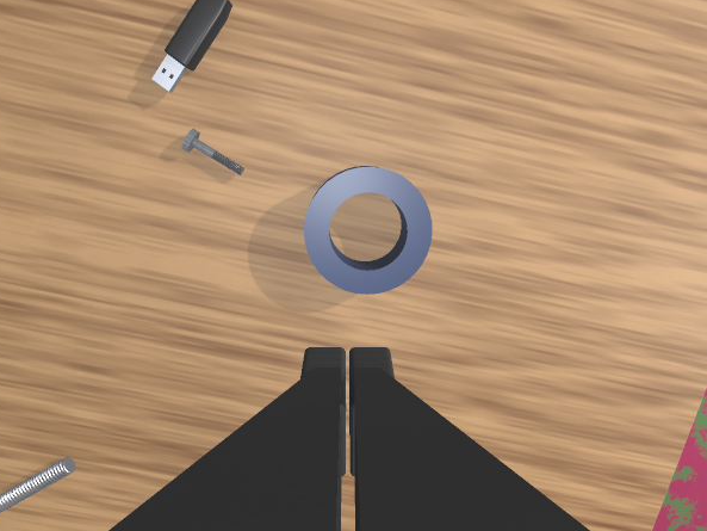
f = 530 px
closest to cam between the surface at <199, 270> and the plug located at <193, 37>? The plug located at <193, 37> is in front.
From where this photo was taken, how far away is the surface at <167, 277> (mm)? Close to 233 millimetres.
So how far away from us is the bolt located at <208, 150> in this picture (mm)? 216 millimetres from the camera.
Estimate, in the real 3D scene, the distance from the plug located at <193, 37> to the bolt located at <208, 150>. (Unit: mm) About 43 millimetres.
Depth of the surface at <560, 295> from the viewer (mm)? Somewhere near 243 millimetres.
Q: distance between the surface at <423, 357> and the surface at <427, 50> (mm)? My estimate is 135 millimetres.
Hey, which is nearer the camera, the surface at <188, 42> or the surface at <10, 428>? The surface at <188, 42>, it seems.
